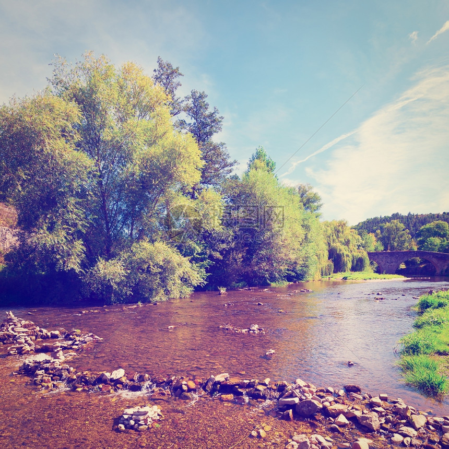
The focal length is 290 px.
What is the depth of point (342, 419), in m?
5.918
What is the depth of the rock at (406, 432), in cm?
550.0
